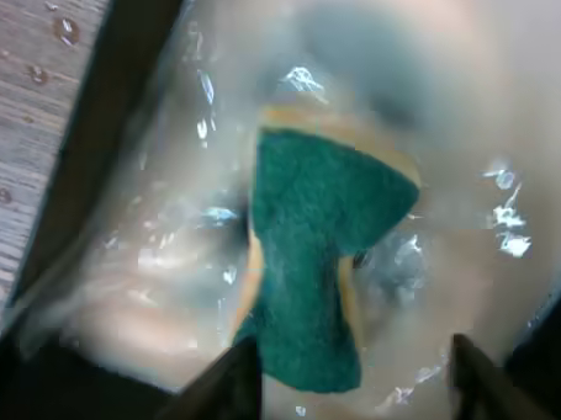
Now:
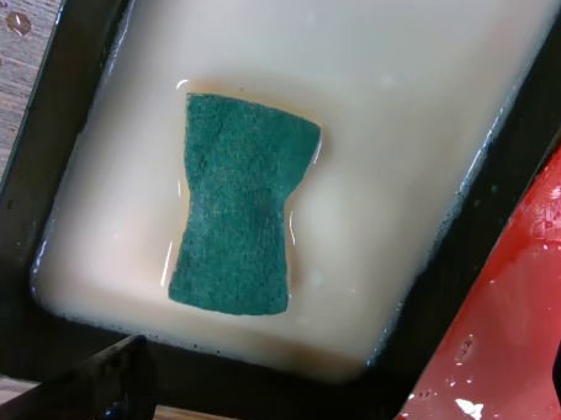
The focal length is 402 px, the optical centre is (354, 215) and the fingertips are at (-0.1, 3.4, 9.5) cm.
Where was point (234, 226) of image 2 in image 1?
[299, 291]
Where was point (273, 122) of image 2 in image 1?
[362, 173]
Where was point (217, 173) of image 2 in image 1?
[286, 225]
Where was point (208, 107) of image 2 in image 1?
[285, 150]
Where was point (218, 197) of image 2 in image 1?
[285, 254]
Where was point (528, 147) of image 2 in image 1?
out of view
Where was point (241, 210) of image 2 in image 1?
[308, 273]
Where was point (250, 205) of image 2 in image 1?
[319, 268]
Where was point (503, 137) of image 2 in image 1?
out of view
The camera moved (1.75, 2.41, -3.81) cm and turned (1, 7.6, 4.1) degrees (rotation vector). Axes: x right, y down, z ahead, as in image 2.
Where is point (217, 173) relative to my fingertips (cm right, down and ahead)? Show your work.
Same point in image 1: (286, 225)
Lens distortion: small
With the camera's turn undone = (286, 225) rotated by (-1, -7.6, -4.1) degrees = (231, 239)
Disparity in y = 239 - 173 = 66 px
Pixels from centre = 239 - 215 = 24 px
Depth = (focal length * move down - pixels from centre * move ahead) / disparity = (402 * 2.41 - 24 * (-3.81)) / 66 = (968.82 - (-91.44)) / 66 = 1060.26 / 66 = 16.1 cm
Right of the camera = (x - centre x) * depth / focal length = (217 - 354) * 16.1 / 402 = -5.5 cm
Down from the camera = (y - centre y) * depth / focal length = (173 - 215) * 16.1 / 402 = -1.7 cm
Offset = (right, down, depth) - fingertips = (-5.5, -1.7, 16.1) - (-0.1, 3.4, 9.5) = (-5.4, -5.1, 6.6) cm
Between the fingers? no
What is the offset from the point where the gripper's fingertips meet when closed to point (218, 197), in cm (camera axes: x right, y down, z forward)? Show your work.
Same point in image 1: (285, 254)
Lens distortion: small
With the camera's turn undone = (285, 254) rotated by (-1, -7.6, -4.1) degrees = (232, 269)
Disparity in y = 269 - 197 = 72 px
Pixels from centre = 269 - 215 = 54 px
Depth = (focal length * move down - pixels from centre * move ahead) / disparity = (402 * 2.41 - 54 * (-3.81)) / 72 = (968.82 - (-205.74)) / 72 = 1174.56 / 72 = 16.3 cm
Right of the camera = (x - centre x) * depth / focal length = (218 - 354) * 16.3 / 402 = -5.5 cm
Down from the camera = (y - centre y) * depth / focal length = (197 - 215) * 16.3 / 402 = -0.7 cm
Offset = (right, down, depth) - fingertips = (-5.5, -0.7, 16.3) - (-0.1, 3.4, 9.5) = (-5.4, -4.1, 6.8) cm
Between the fingers? no
